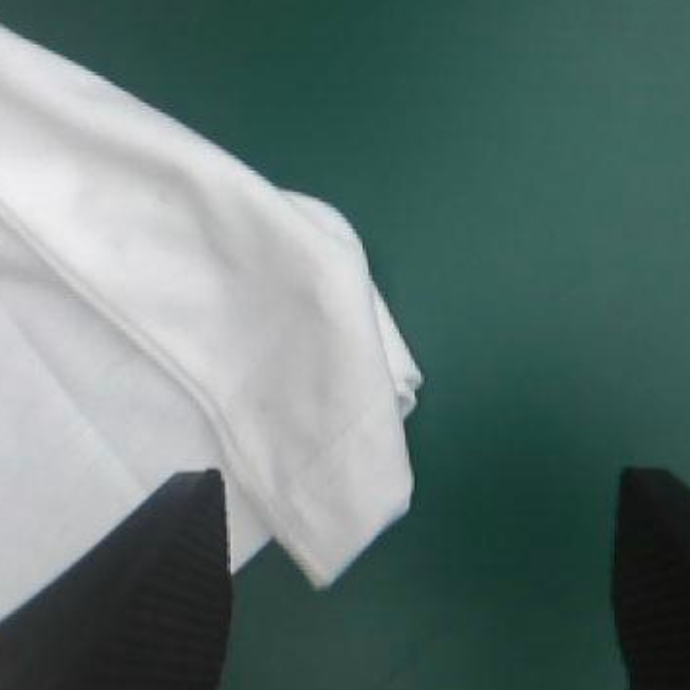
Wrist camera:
> from the fingertips, is the T-shirt at [59, 307] under 100 millimeters away
(Y/N)
N
